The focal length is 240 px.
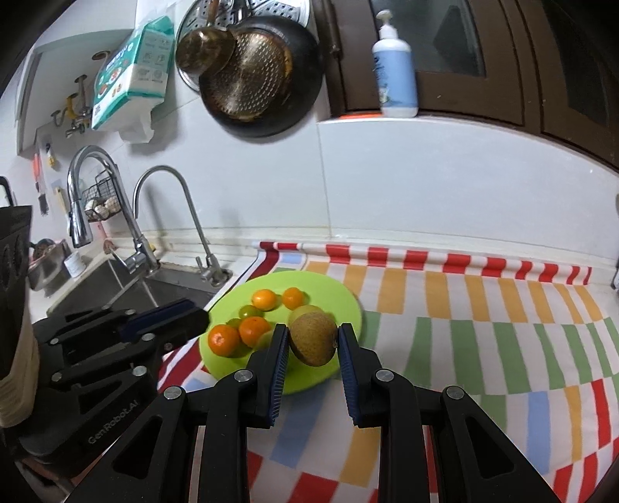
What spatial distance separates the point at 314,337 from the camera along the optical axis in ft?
0.355

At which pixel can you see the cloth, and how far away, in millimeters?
(464, 329), 266 millimeters

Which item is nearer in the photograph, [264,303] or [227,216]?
[264,303]

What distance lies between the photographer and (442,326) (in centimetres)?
27.8

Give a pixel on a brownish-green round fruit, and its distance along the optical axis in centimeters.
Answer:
(313, 341), 10.8 centimeters

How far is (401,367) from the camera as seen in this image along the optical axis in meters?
0.244

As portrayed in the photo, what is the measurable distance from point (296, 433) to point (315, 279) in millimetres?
235

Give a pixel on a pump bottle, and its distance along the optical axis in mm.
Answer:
[396,69], 240 mm

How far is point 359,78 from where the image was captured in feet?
1.024

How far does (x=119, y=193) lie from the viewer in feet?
1.413

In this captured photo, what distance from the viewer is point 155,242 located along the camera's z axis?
0.630m

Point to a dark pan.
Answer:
(263, 77)

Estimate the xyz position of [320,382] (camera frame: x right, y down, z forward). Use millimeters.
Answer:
(9, 129, 245)

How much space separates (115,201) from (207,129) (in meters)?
0.458

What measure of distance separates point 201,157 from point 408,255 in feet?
1.468

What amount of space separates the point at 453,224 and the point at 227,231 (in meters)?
0.459

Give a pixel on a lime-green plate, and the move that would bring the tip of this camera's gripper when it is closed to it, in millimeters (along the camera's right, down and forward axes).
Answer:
[344, 298], offset (43, 8, 202)

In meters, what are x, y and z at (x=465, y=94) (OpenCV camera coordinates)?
(0.260, -0.291, 0.261)

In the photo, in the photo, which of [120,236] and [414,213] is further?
[120,236]

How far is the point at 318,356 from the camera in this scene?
107 mm

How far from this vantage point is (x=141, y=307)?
0.445m

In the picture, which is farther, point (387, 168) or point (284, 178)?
point (284, 178)
